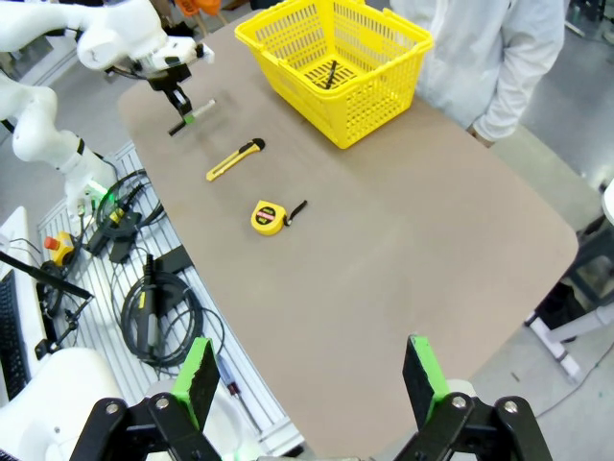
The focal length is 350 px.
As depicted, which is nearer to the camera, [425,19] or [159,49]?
[159,49]

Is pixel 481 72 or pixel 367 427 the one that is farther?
pixel 481 72

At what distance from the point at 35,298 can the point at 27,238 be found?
25.3 centimetres

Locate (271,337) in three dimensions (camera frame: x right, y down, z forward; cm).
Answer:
(-5.7, 16.3, 55.1)

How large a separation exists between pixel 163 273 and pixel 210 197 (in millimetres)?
240

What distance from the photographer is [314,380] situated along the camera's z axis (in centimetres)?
50.9

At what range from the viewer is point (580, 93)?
1.708 meters

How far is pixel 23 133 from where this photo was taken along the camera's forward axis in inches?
24.11

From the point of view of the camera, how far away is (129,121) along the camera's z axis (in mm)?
885

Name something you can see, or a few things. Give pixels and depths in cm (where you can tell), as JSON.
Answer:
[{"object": "slim dark pen", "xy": [331, 77], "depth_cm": 77.1}, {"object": "basket", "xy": [384, 58]}]

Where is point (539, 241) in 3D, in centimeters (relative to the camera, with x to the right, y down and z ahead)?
(41.4, 0.7, 52.5)

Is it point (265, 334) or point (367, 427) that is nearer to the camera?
point (367, 427)

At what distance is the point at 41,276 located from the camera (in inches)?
22.72

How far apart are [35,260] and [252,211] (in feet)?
2.736

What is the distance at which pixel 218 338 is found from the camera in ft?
2.349

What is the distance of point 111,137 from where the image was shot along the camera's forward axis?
2.333 m

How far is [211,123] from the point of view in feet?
2.614

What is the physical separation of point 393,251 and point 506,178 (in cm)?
27.2
